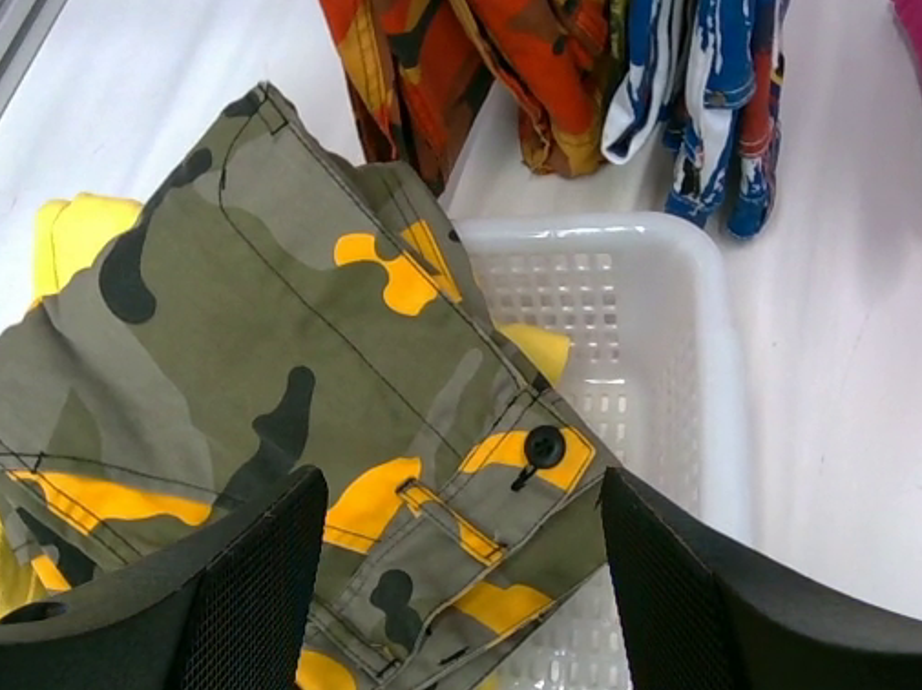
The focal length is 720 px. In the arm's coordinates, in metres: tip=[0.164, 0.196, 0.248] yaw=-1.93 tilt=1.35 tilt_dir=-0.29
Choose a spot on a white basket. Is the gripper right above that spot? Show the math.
White basket: pixel (630, 283)
Going straight down, the gripper lands at: (608, 631)
Offset right in the image ≈ 0.032 m
Offset up in the image ≈ 0.147 m
Image right, in the arm's axes = (cos(yaw), sin(yaw)) = (cos(-1.93), sin(-1.93)) = (-0.352, -0.936)
Image up, in the arm's axes = (-sin(yaw), cos(yaw)) = (0.936, -0.352)
Move = offset right * image right + offset up * image up = 0.032 * (-0.352, -0.936) + 0.147 * (0.936, -0.352) = (0.126, -0.082) m
New position = tip + move = (0.164, 0.196) + (0.126, -0.082) = (0.290, 0.114) m
Length of the move = sqrt(0.126^2 + (-0.082)^2) = 0.150 m
Lined up (within 0.02 m)? 0.150 >= 0.02, so no
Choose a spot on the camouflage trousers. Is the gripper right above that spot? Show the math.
Camouflage trousers: pixel (285, 316)
Going straight down, the gripper lands at: (608, 631)
Offset right in the image ≈ -0.111 m
Offset up in the image ≈ 0.115 m
Image right, in the arm's axes = (cos(yaw), sin(yaw)) = (cos(-1.93), sin(-1.93)) = (-0.352, -0.936)
Image up, in the arm's axes = (-sin(yaw), cos(yaw)) = (0.936, -0.352)
Move = offset right * image right + offset up * image up = -0.111 * (-0.352, -0.936) + 0.115 * (0.936, -0.352) = (0.147, 0.063) m
New position = tip + move = (0.164, 0.196) + (0.147, 0.063) = (0.311, 0.259) m
Length of the move = sqrt(0.147^2 + 0.063^2) = 0.160 m
Lined up (within 0.02 m)? 0.160 >= 0.02, so no
